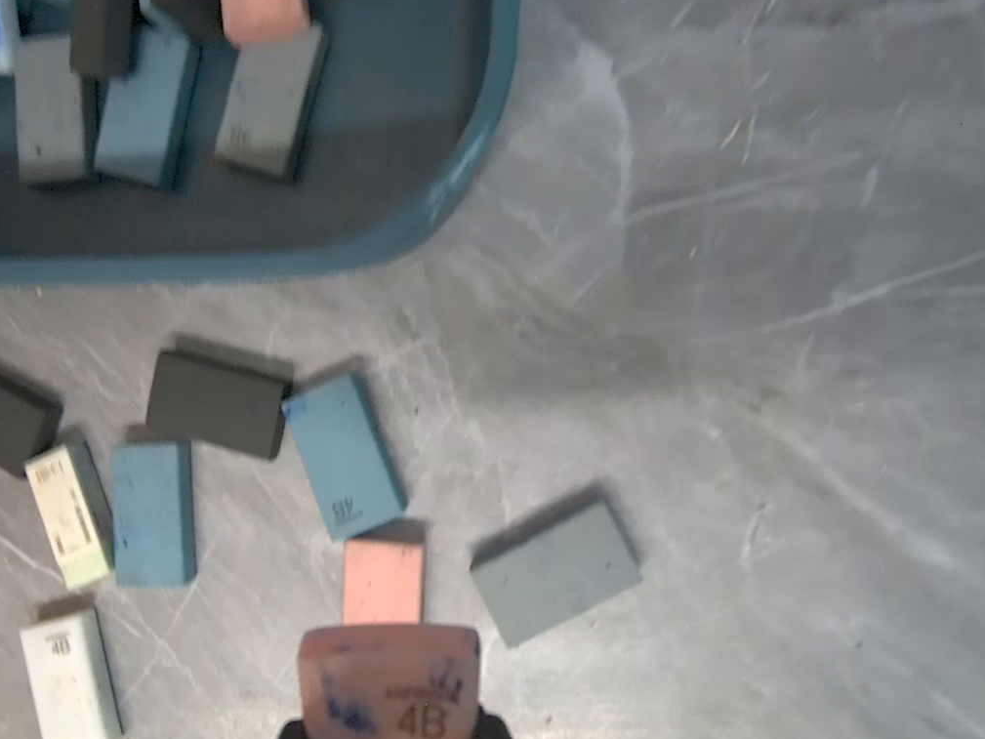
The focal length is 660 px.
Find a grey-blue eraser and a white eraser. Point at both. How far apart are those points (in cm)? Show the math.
Grey-blue eraser: at (330, 415), depth ≈ 20.4 cm
White eraser: at (69, 679), depth ≈ 22.2 cm
Difference in the image plane ≈ 12.3 cm
Depth difference = 22.2 − 20.4 = 1.8 cm
Straight-line distance = √(difference in the image plane² + depth difference²) = √(12.3² + 1.8²) = 12.4 cm
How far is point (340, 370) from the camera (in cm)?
21.4
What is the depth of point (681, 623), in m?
0.20
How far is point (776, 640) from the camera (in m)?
0.19
